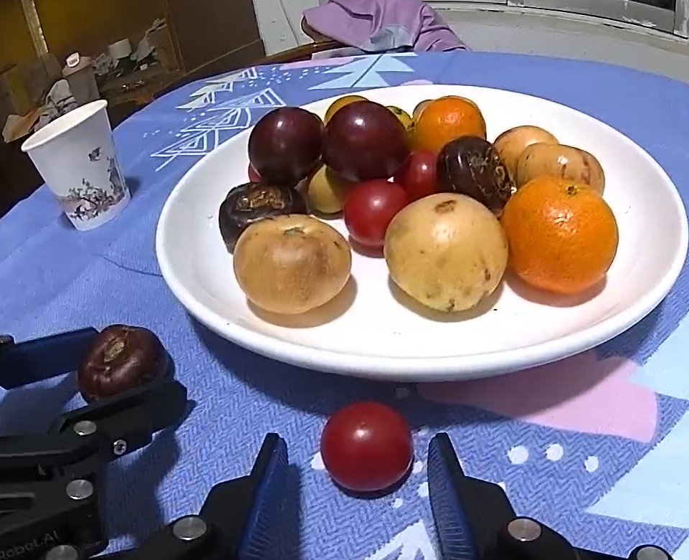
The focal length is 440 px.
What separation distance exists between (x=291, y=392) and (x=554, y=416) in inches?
3.72

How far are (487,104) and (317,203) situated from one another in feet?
0.496

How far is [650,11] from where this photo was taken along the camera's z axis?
3.003 feet

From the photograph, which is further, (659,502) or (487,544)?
(659,502)

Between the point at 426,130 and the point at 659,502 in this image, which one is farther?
the point at 426,130

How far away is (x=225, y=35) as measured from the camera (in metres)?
1.159

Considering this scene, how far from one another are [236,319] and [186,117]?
15.44 inches

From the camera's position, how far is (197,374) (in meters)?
0.172

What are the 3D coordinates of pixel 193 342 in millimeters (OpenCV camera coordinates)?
(-67, 26, 187)

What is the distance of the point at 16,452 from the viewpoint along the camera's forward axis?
8.7 centimetres

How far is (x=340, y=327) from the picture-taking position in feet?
0.544

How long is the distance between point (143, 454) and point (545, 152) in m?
0.210

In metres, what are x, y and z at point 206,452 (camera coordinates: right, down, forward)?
(-0.050, 0.060, 0.144)

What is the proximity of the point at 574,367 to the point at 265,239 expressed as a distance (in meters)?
0.123

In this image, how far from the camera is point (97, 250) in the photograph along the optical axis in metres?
0.266

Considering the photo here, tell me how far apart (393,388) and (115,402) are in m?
0.096

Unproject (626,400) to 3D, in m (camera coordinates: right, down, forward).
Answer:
(0.101, 0.040, 0.130)

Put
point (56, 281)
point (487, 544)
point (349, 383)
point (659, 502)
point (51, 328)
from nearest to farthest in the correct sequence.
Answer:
point (487, 544)
point (659, 502)
point (349, 383)
point (51, 328)
point (56, 281)

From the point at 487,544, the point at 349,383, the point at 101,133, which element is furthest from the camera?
the point at 101,133

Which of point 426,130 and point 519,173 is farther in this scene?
point 426,130

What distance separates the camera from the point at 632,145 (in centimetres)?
20.2

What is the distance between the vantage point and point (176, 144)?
39.6 centimetres

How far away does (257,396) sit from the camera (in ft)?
0.520
